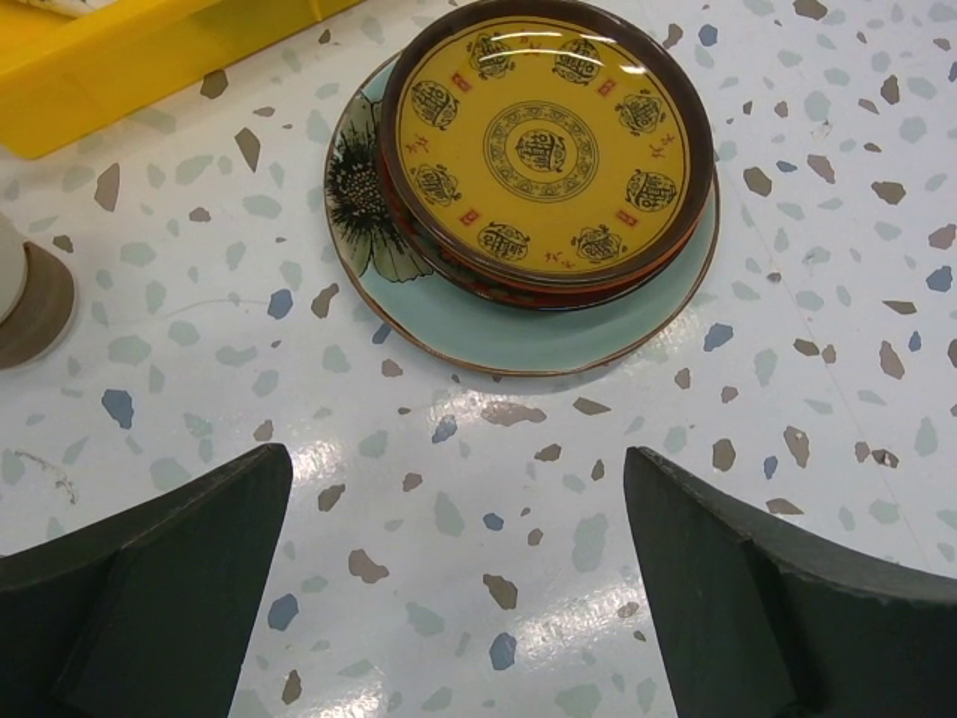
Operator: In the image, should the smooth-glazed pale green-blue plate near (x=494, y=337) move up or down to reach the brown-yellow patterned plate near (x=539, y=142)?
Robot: Up.
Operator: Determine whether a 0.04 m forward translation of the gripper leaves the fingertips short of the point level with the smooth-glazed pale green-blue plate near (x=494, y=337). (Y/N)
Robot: Y.
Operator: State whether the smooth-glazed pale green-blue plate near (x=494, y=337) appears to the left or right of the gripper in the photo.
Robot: Right.
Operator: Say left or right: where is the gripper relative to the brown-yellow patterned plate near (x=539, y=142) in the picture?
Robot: Left.
